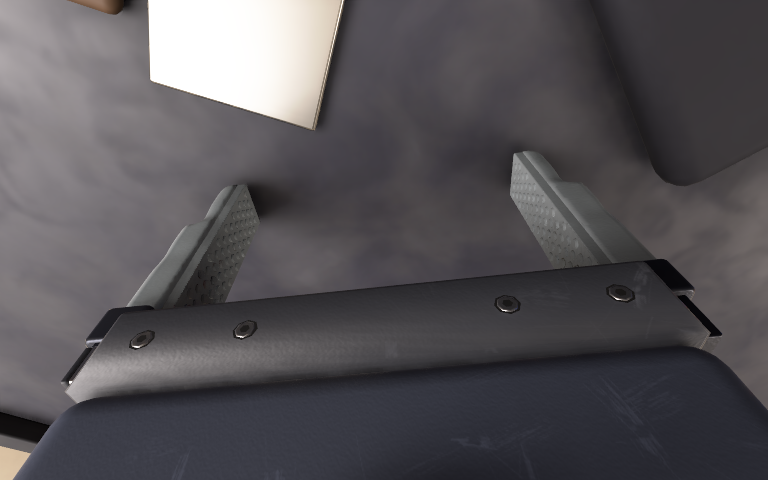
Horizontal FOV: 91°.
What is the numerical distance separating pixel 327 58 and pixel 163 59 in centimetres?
5.6

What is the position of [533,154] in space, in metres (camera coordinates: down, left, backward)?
(-0.034, -0.059, -0.149)

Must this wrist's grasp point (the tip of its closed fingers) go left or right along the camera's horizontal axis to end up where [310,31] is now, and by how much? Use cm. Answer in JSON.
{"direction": "left", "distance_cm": 2.3}

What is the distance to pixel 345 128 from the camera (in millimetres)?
150

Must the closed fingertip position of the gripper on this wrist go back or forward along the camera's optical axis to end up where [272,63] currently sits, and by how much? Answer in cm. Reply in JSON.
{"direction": "back", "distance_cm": 3.1}

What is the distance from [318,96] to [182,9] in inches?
1.93

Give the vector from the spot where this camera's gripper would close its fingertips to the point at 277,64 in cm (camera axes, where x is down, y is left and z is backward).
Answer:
(-3.9, 3.6, 3.0)

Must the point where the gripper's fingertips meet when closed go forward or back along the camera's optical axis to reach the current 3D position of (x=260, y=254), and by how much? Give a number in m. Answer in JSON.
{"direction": "forward", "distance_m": 0.023}

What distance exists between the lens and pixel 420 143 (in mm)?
154

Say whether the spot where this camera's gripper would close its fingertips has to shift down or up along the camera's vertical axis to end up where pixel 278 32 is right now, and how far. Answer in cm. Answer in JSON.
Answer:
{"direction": "up", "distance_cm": 4.7}

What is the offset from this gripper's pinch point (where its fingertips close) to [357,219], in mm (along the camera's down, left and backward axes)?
(12, 11, -13)

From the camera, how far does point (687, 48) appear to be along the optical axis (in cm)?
11.6

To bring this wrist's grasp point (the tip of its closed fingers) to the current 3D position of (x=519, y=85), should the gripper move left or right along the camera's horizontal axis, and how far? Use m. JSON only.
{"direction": "right", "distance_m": 0.052}

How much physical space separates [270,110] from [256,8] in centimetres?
3.3

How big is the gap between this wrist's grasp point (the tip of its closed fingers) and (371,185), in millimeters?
5

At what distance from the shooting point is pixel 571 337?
0.064m

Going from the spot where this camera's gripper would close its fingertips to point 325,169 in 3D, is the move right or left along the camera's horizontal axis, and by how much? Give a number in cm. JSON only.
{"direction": "left", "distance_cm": 2.3}

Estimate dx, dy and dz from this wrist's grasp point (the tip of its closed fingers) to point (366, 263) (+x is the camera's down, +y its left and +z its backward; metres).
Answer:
(0.034, 0.007, -0.029)

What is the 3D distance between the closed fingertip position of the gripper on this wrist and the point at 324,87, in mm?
46

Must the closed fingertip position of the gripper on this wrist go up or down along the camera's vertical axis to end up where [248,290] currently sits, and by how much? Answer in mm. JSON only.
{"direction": "down", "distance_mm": 48}
